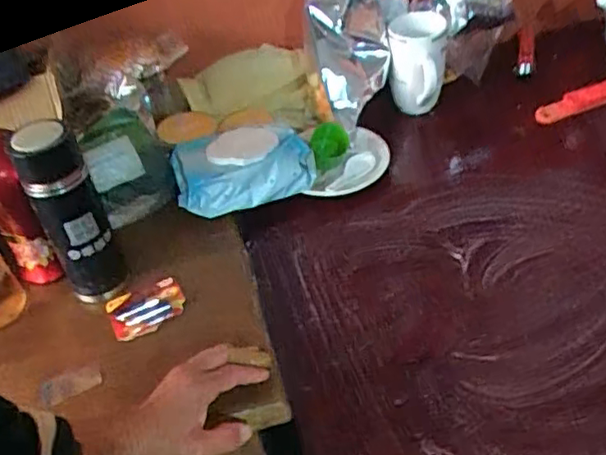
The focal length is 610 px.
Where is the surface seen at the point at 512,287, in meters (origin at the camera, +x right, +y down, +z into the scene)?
(0.235, 0.067, 0.686)

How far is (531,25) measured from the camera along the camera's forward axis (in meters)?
1.012

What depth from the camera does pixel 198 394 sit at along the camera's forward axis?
525 mm

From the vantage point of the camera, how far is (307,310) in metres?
0.706

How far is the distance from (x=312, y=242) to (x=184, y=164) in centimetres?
19.6

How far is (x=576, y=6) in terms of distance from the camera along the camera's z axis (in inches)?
42.35

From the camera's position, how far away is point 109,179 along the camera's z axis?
764mm

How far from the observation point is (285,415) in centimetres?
58.1

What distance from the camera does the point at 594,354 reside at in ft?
1.972

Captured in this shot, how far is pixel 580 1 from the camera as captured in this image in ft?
3.514

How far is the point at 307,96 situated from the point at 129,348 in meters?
0.466

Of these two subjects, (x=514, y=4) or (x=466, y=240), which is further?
(x=514, y=4)

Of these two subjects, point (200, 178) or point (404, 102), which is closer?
point (200, 178)

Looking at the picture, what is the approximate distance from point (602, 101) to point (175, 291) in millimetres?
587

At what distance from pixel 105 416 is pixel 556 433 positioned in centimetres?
40.4

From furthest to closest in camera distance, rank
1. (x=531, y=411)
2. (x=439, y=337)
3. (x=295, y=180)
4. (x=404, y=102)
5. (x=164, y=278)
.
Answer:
(x=404, y=102) > (x=295, y=180) > (x=164, y=278) > (x=439, y=337) > (x=531, y=411)

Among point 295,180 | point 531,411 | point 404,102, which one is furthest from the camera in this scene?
point 404,102

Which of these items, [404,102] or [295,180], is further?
[404,102]

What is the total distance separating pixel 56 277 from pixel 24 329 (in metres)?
0.070

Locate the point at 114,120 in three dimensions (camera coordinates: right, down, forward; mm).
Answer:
(-247, -140, 788)

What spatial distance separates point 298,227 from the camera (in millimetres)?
787

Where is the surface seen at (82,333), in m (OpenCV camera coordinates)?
(-0.252, 0.121, 0.685)

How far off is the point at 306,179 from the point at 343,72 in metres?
0.223
